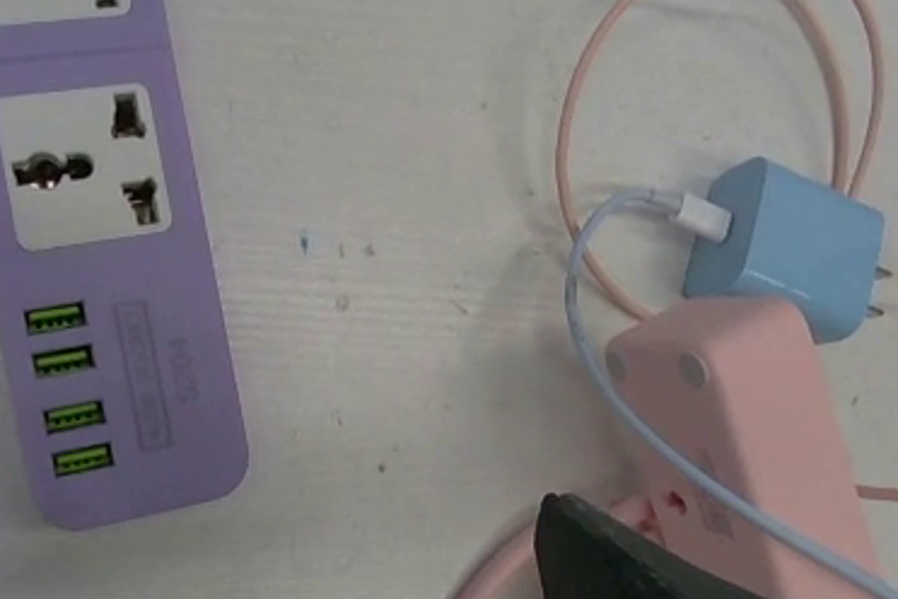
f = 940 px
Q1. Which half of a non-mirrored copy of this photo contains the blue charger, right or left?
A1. Right.

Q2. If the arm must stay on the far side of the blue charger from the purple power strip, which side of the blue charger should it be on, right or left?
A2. Right.

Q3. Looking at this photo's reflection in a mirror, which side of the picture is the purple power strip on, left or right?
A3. Right.

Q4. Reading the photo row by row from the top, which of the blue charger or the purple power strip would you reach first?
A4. The blue charger.

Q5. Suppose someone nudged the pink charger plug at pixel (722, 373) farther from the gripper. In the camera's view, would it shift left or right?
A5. Right.

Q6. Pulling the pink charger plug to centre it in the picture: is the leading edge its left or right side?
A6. Left.

